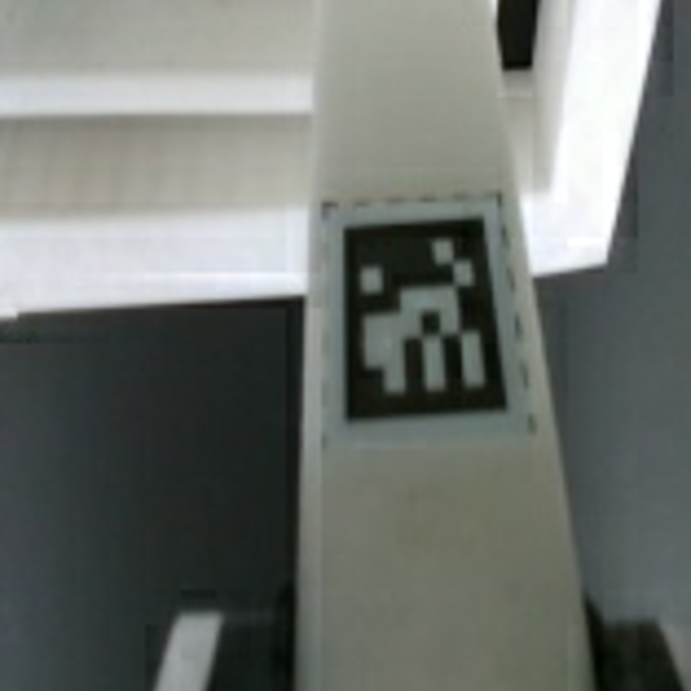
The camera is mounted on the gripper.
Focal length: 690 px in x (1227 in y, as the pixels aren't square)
Input: Which is nearest the camera out of the point at 270,72 and the point at 640,473?
[1] the point at 640,473
[2] the point at 270,72
Output: [2] the point at 270,72
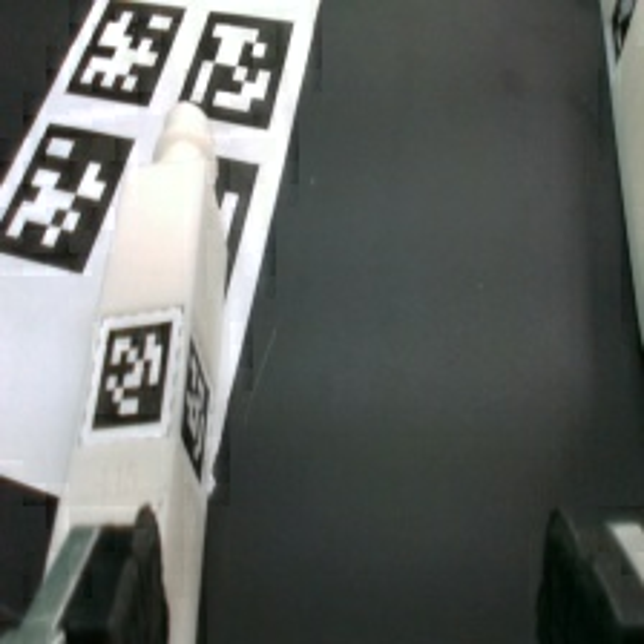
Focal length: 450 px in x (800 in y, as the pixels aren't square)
Input: Which is nearest the camera out of the point at 245,369 and the point at 171,608?
[1] the point at 171,608
[2] the point at 245,369
Output: [1] the point at 171,608
